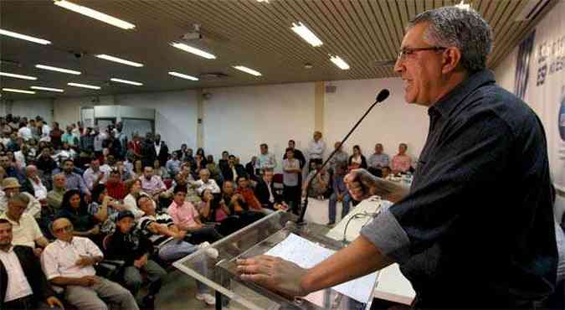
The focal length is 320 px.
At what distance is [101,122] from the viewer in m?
11.3

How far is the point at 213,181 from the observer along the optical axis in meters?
6.08

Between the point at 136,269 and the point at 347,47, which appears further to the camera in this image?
the point at 347,47

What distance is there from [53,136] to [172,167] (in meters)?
4.43

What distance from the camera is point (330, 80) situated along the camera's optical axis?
8.55 meters

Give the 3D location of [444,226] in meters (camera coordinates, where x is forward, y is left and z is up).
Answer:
(0.54, -0.27, -0.12)

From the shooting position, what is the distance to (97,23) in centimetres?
431

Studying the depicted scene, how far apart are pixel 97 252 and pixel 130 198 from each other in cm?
157

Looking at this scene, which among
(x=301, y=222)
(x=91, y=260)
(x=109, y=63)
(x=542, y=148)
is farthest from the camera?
(x=109, y=63)

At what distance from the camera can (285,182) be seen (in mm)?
7594

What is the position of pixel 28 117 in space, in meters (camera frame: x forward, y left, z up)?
(15.88, 12.72, 1.86)

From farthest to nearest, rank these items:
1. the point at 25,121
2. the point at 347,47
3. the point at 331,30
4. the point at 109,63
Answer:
the point at 25,121 → the point at 109,63 → the point at 347,47 → the point at 331,30

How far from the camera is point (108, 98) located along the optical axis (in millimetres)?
13539

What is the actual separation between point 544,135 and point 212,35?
4699 millimetres

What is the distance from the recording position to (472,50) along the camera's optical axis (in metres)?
0.66

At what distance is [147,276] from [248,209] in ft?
7.47

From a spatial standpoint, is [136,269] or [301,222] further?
[136,269]

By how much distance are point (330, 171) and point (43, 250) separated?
5017mm

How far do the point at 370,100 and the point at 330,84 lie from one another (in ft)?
3.85

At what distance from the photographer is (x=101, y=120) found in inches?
442

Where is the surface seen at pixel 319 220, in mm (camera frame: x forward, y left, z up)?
(5684, -659, -1176)

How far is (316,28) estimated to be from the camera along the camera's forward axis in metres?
4.25

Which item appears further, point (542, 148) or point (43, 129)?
point (43, 129)
